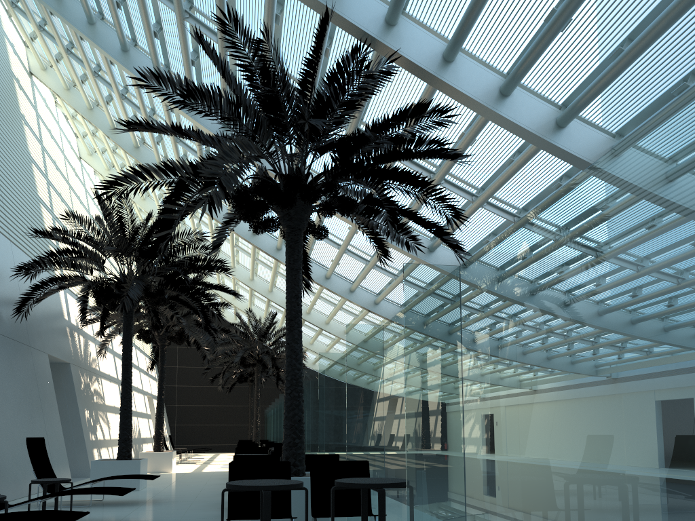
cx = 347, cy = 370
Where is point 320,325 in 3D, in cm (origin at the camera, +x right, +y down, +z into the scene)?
(-120, -202, 2641)

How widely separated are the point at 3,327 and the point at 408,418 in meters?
10.5

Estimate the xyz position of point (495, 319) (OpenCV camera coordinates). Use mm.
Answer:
(1102, -382, 4399)

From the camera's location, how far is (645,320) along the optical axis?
276cm

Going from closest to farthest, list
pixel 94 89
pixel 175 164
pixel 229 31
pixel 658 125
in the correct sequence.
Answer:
1. pixel 658 125
2. pixel 229 31
3. pixel 175 164
4. pixel 94 89

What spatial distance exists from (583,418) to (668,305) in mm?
852

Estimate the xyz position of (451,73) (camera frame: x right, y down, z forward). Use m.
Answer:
(1.50, -4.27, 8.50)

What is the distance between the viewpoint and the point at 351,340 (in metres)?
7.83

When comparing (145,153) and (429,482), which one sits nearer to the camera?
(429,482)

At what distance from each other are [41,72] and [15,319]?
36.7 ft

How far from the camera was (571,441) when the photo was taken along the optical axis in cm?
337

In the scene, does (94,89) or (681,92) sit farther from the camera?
(94,89)

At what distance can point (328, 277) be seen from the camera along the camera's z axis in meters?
20.2

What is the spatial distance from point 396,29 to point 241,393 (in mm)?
31165

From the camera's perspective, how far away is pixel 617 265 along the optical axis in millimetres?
2975

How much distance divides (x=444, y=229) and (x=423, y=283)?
404 cm

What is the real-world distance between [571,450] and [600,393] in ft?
1.40

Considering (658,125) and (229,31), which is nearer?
(658,125)

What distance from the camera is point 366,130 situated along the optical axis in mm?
8206

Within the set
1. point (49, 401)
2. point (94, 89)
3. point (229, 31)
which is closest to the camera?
point (229, 31)

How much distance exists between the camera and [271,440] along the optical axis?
27134 millimetres

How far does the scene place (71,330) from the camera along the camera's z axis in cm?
1768

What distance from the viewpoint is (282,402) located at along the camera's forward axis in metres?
21.7
